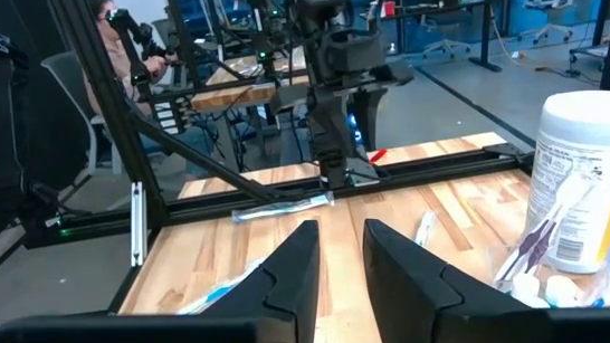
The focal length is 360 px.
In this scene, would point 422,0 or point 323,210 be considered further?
point 422,0

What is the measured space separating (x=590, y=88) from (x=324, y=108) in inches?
151.49

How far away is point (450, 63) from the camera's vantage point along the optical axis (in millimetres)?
4785

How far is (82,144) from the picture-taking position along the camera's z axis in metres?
3.441

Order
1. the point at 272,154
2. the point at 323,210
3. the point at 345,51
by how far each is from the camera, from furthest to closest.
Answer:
the point at 272,154
the point at 323,210
the point at 345,51

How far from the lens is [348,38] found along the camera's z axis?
41.7 cm

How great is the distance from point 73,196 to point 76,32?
2.844 m

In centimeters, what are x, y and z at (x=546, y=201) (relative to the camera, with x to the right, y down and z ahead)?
(30.5, 3.8, 44.7)

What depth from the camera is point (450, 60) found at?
16.009 ft

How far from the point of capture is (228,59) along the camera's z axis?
2.369m

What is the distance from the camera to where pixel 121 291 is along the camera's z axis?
0.579 metres

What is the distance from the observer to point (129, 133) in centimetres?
63.8

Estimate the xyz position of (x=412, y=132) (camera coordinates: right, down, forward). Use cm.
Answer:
(90.0, -32.5, 301.7)

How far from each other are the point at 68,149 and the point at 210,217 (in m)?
3.161

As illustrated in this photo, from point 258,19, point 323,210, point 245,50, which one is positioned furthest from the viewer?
point 245,50

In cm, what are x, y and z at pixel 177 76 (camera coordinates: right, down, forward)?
(-62.2, -46.3, 179.2)

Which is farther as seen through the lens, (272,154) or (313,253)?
(272,154)

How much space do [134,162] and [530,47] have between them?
5442mm

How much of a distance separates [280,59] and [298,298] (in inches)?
79.98

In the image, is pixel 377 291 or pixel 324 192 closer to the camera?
pixel 377 291

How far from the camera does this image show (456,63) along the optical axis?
15.526ft

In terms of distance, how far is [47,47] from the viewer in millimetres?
3293

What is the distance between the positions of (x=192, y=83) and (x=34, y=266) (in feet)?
5.015
